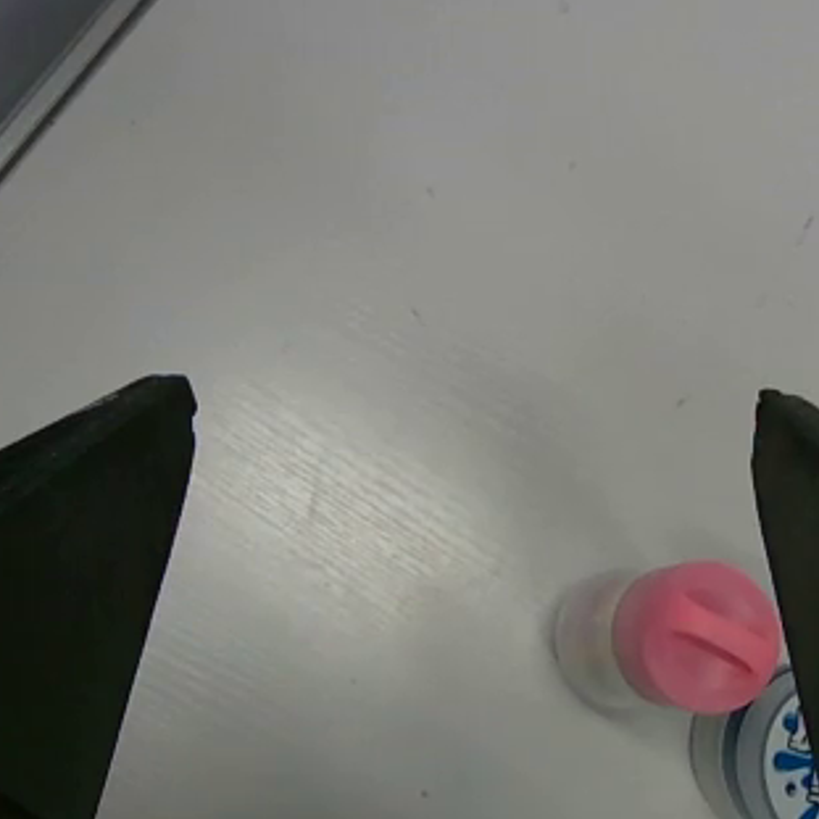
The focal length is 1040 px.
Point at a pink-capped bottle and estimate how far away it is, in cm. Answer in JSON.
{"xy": [686, 638], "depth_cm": 28.1}
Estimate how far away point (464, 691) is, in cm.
38.9
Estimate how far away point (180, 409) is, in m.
0.15
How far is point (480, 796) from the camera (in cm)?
37.9
